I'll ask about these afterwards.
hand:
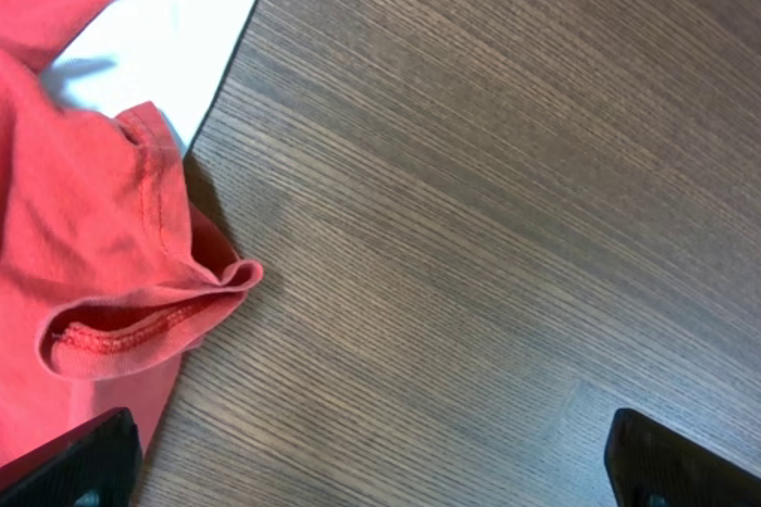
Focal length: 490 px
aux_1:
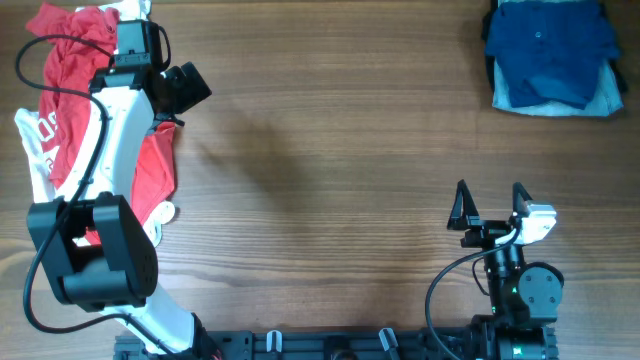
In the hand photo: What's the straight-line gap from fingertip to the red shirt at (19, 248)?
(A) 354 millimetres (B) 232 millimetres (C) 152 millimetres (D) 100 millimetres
C
